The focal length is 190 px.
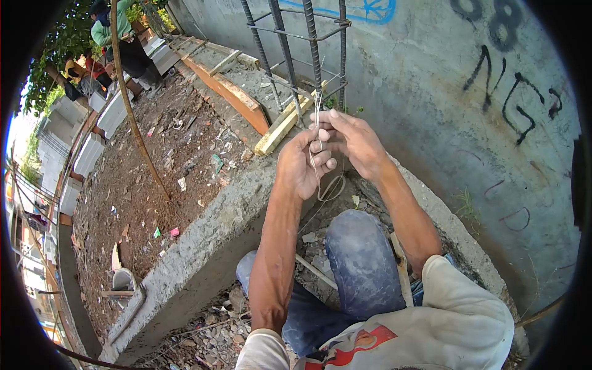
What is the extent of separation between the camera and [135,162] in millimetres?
1102

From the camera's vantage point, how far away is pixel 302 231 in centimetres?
88.0

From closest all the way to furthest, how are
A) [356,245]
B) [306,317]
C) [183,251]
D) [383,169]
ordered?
[383,169] → [356,245] → [306,317] → [183,251]

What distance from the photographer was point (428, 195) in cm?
55.3

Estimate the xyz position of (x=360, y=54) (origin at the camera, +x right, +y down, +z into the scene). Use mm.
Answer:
(400, -819, 946)

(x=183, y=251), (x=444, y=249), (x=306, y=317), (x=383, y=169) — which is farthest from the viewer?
(x=444, y=249)

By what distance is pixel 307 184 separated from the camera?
12.87 inches

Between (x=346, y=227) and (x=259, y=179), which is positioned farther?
(x=259, y=179)

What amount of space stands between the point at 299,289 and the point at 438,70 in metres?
1.117

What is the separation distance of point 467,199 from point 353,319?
3.228 ft

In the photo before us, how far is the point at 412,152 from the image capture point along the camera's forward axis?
1.234 m

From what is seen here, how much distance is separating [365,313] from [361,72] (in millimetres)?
1317

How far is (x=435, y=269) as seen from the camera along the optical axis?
0.818 feet

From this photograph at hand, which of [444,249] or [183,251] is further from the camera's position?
[444,249]

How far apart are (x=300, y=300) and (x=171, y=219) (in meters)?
0.845

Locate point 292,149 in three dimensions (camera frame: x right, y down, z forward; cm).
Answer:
(-0.8, -5.5, 30.6)

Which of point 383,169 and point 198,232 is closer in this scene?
point 383,169

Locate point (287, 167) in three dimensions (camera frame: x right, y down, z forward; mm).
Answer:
(-15, -26, 303)

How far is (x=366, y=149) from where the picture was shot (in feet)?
0.940

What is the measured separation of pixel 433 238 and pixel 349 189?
0.639 metres

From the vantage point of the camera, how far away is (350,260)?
0.354m

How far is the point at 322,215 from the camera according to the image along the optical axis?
2.849ft

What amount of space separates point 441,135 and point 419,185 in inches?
24.12
